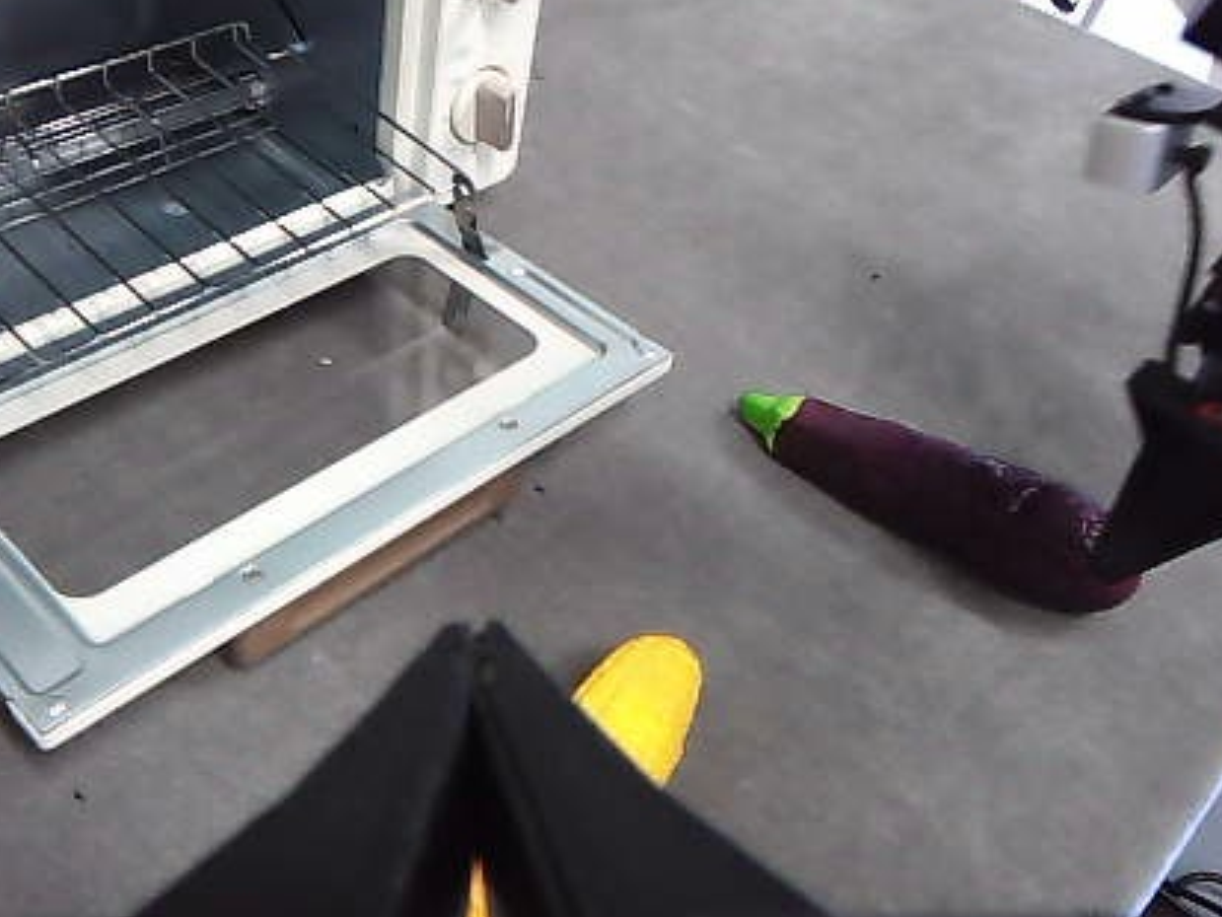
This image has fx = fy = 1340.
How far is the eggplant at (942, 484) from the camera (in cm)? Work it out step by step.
True size: about 4.1 cm
Edge pixels: (915, 540), (961, 447)
Size in the image = sqrt((961 - 915)^2 + (540 - 447)^2) = 104 px
Depth = focal length * true size / size in the image = 1340 * 4.1 / 104 = 52.8 cm
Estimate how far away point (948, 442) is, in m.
0.55
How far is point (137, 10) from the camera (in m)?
0.69
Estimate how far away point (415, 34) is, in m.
0.57
